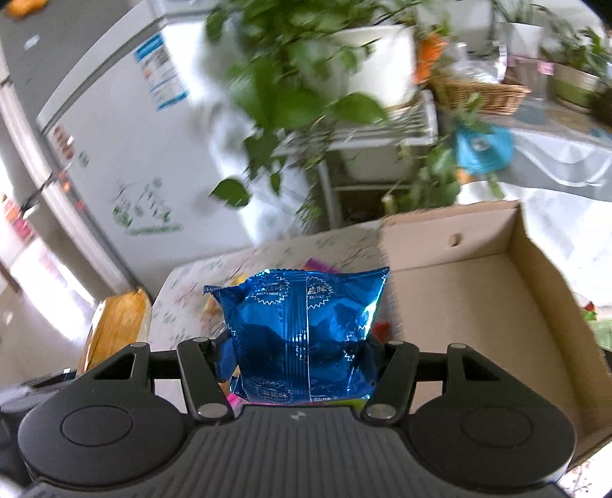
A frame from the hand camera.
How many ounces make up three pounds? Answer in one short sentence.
Three pounds is 48 ounces.
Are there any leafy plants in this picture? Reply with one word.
Yes
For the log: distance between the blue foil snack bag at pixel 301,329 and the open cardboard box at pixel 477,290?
10.9 inches
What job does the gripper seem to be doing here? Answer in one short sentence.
It seems to be picking up a shiny packet, perhaps to put it in the box beside it.
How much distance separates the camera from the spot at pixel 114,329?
7.7 inches
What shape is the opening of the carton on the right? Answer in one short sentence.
The carton's opening is roughly rectangular.
